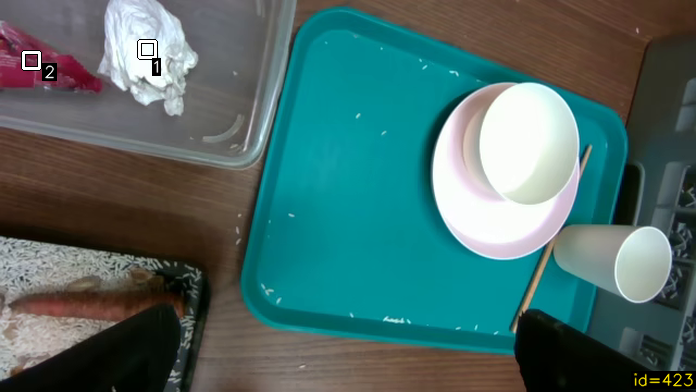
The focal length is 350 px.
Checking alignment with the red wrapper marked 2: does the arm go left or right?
Looks like left.
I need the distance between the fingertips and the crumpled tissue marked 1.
I estimate 259 millimeters.
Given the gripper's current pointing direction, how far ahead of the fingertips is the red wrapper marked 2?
About 189 millimeters.
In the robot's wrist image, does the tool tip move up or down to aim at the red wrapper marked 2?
I'd say up.
